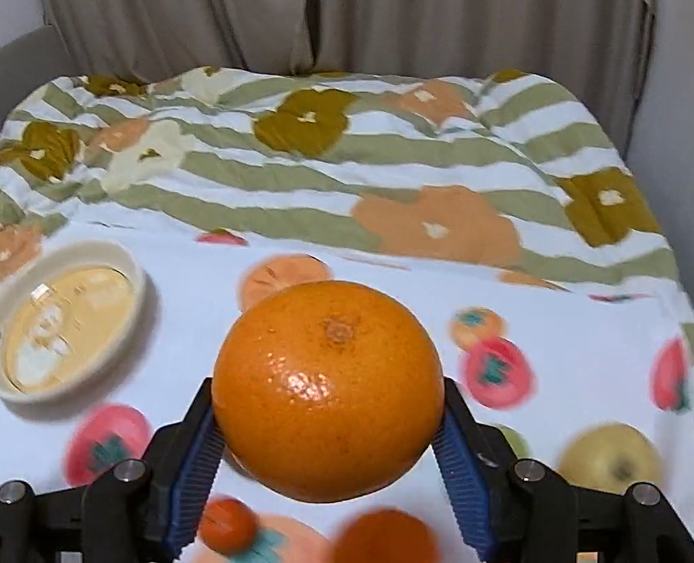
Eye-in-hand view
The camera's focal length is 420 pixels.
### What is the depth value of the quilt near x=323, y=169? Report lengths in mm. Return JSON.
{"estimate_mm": 831}

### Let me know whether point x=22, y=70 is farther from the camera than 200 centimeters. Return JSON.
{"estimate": false}

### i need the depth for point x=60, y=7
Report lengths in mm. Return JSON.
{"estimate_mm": 1108}

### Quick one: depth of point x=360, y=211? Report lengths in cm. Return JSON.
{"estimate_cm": 71.8}

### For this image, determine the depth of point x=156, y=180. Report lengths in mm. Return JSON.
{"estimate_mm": 842}

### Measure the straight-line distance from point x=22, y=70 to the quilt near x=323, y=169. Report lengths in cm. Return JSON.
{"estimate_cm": 125.8}

